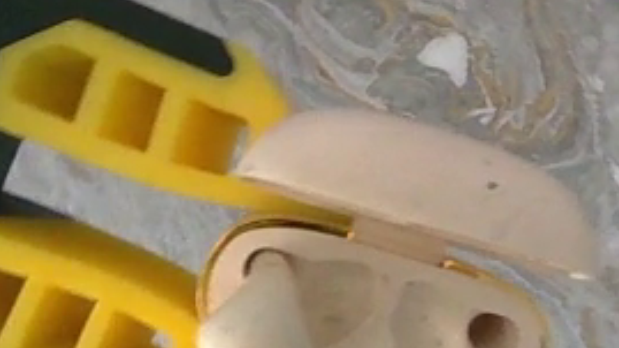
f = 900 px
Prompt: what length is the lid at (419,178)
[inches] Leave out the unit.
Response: 1.8

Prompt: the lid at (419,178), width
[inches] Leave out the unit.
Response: 0.6

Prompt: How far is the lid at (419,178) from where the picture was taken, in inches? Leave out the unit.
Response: 4.7

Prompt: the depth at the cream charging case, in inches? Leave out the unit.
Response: 5.3

